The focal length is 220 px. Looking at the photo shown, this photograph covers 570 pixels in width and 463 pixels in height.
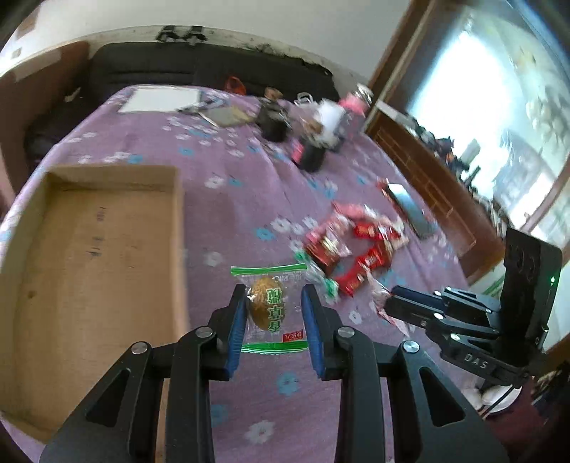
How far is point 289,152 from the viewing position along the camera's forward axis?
0.42 metres

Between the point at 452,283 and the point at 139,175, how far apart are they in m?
0.60

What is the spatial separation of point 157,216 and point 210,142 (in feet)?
0.66

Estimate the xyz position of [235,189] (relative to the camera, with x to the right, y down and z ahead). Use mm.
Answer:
(-55, -61, 301)

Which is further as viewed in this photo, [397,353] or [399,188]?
[399,188]

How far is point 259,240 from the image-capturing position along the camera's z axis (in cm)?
26.1

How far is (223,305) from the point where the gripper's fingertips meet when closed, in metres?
0.09

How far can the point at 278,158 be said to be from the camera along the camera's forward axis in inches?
15.47

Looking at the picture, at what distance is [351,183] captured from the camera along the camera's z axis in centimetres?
42.5

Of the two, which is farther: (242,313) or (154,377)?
(242,313)

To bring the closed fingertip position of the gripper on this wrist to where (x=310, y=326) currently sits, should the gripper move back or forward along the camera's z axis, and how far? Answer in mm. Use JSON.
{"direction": "back", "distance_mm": 40}

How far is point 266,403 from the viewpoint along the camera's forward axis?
14.7 cm

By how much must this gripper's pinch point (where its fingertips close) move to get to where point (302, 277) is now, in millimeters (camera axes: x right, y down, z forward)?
(18, -7, 4)

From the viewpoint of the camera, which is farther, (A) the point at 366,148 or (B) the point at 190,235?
(A) the point at 366,148

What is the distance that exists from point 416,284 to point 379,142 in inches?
50.00

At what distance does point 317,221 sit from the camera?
1.050 ft

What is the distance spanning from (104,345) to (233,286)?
141mm

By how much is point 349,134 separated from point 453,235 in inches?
31.31

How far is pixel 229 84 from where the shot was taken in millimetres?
954

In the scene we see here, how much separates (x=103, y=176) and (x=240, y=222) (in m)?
0.19

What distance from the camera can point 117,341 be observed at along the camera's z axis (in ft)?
0.44

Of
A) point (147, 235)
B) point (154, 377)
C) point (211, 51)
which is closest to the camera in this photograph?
point (154, 377)

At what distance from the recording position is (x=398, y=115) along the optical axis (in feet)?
3.49

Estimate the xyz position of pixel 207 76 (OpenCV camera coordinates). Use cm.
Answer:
(-42.0, -98.6, 108.0)

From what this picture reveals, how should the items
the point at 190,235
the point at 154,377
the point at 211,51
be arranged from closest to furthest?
the point at 154,377
the point at 190,235
the point at 211,51

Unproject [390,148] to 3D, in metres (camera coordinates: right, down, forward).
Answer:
(0.729, -0.534, 1.168)

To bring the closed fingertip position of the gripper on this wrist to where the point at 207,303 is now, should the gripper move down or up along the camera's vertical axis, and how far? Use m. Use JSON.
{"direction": "down", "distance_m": 0.031}
